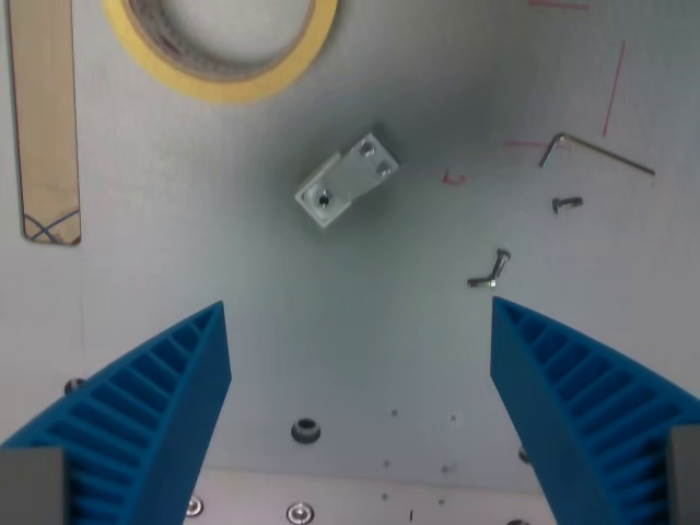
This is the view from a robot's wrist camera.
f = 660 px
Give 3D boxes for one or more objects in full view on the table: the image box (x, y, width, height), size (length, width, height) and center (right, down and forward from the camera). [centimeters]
white plastic bracket: [295, 132, 105, 97]; [5.1, 2.5, 3.0]; [-0.3, -4.3, 33.4] cm

